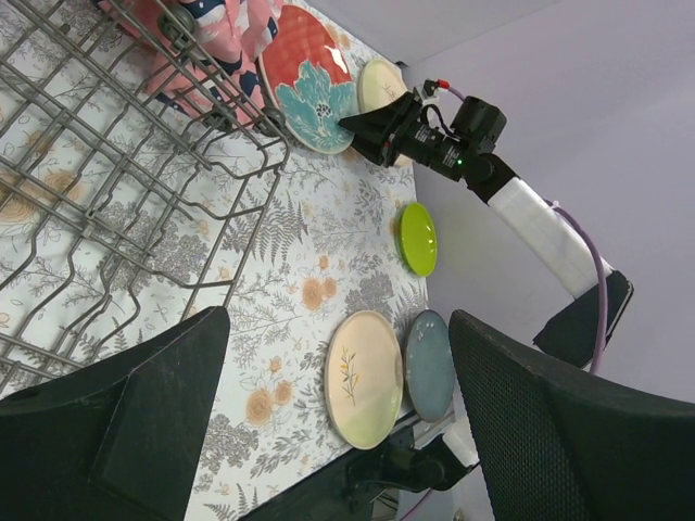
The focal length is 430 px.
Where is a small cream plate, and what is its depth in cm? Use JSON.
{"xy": [376, 78], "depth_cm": 81.6}
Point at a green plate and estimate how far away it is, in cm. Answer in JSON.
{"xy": [418, 239], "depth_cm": 86.8}
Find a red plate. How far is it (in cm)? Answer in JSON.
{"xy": [304, 74], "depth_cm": 63.5}
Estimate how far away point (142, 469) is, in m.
0.087
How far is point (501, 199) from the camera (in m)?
0.575
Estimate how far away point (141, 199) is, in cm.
41.4
